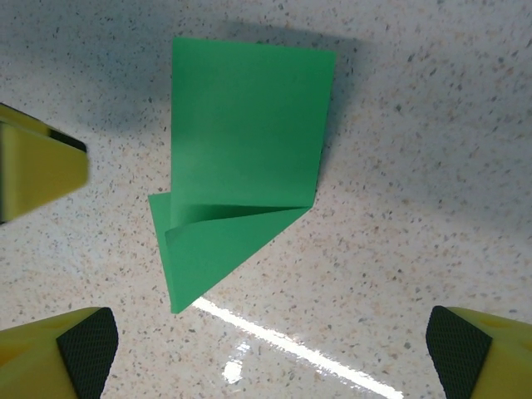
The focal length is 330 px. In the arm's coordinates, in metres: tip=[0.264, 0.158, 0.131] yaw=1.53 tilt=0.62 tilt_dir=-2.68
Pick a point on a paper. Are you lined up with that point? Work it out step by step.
Paper: at (250, 103)
Spot straight below the gripper: (334, 270)
Offset right in the picture ≈ -0.041 m
Offset up in the picture ≈ 0.101 m
Picture right, in the arm's axes = (cos(yaw), sin(yaw)) = (cos(1.53), sin(1.53)) = (0.041, 0.999)
Picture up, in the arm's axes = (-sin(yaw), cos(yaw)) = (-0.999, 0.041)
Move = offset right * picture right + offset up * picture up = -0.041 * (0.041, 0.999) + 0.101 * (-0.999, 0.041) = (-0.103, -0.037) m
Goal = tip + move = (0.264, 0.158) + (-0.103, -0.037) = (0.161, 0.121) m
Distance to move = sqrt((-0.103)^2 + (-0.037)^2) = 0.109 m
Lined up (within 0.02 m)? 0.109 >= 0.02, so no
